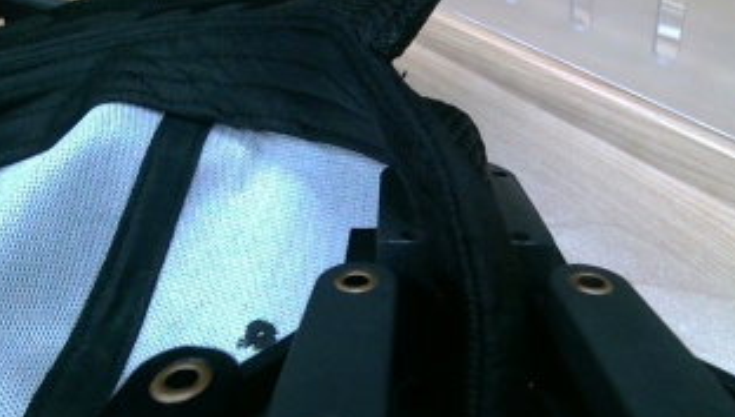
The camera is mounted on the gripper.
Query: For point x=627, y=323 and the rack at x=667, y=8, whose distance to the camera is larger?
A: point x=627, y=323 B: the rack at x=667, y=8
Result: B
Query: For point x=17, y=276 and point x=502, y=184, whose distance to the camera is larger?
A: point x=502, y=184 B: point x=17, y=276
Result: B
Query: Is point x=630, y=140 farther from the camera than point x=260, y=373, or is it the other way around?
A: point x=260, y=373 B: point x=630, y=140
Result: B
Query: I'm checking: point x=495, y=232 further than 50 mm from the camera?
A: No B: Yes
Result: B
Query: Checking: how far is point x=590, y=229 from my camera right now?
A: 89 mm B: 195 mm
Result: B
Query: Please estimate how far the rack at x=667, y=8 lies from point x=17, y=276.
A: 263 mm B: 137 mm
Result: A
